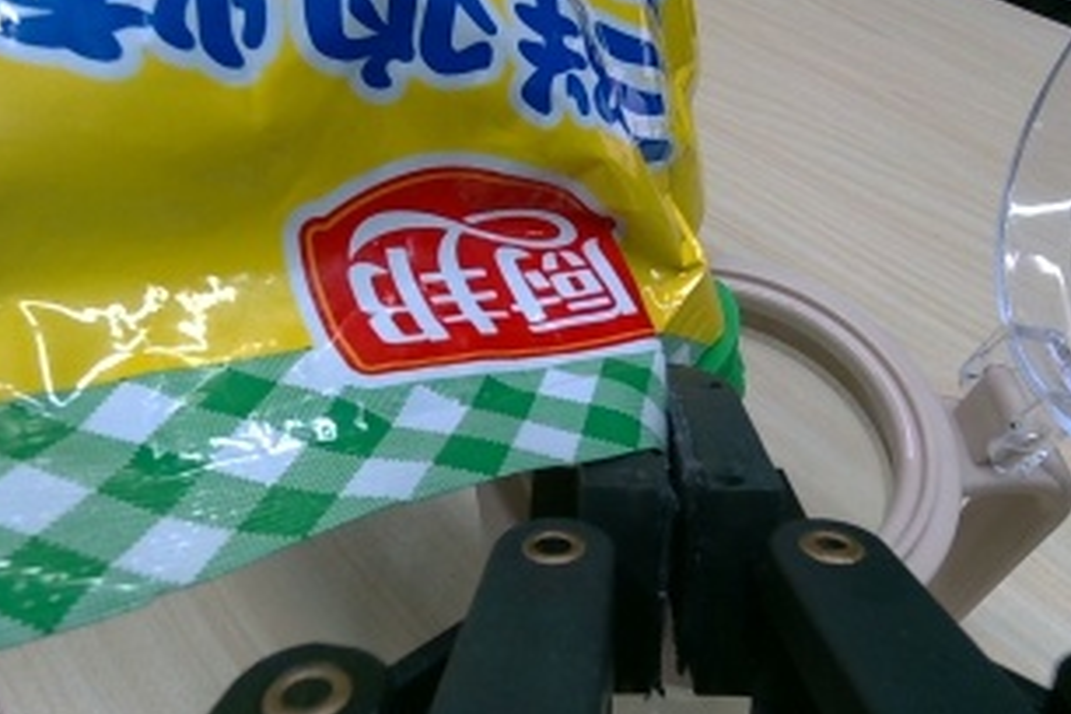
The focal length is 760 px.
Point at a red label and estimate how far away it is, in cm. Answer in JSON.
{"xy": [463, 264], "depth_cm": 9.1}
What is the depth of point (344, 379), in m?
0.084
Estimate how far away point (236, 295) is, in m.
0.083
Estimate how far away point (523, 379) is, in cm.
8.9
